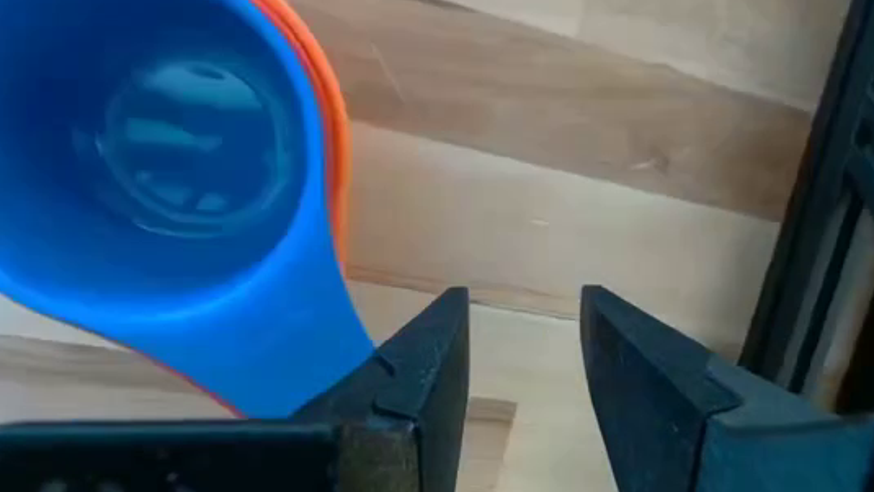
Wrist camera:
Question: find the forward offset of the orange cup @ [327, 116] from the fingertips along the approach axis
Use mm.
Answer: 19

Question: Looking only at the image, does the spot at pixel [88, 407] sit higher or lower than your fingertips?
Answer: lower

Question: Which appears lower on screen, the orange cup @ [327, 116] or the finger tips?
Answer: the finger tips

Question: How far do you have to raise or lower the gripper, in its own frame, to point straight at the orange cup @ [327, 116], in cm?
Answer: up: 3.6

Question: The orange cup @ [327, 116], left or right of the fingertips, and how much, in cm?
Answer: left: 4.4

